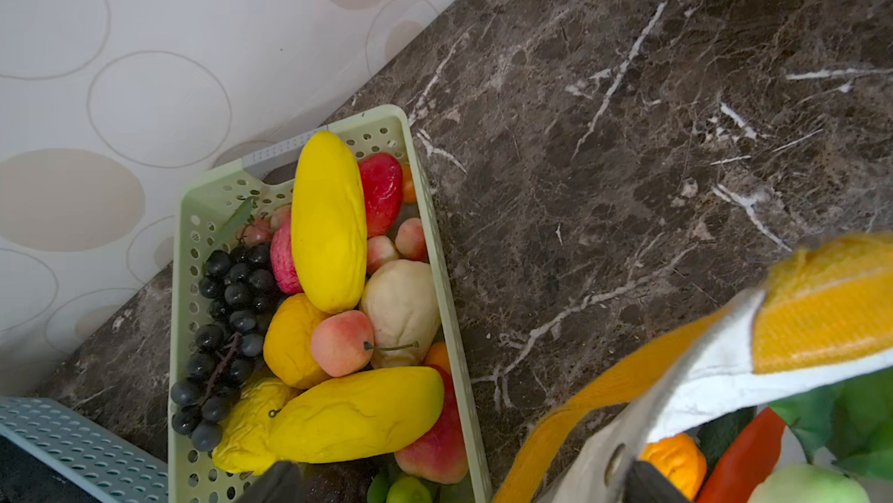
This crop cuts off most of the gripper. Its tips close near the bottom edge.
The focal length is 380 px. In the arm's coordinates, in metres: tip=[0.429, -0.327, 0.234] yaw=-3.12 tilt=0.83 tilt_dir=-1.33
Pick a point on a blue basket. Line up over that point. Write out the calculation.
Blue basket: at (119, 473)
Going straight down, the gripper lands at: (523, 431)
Error right in the image ≈ -0.315 m
Error up in the image ≈ -0.025 m
Image right, in the arm's axes = (cos(yaw), sin(yaw)) = (cos(-3.12), sin(-3.12)) = (-1.000, -0.022)
Image up, in the arm's axes = (-sin(yaw), cos(yaw)) = (0.022, -1.000)
Move = error right × image right + error up × image up = -0.315 × (-1.000, -0.022) + (-0.025) × (0.022, -1.000) = (0.314, 0.032) m
New position = tip + move = (0.429, -0.327) + (0.314, 0.032) = (0.743, -0.295) m
Distance to move = √(0.314² + 0.032²) = 0.316 m
Lined up already (within 0.02 m)? 0.316 ≥ 0.02, so no
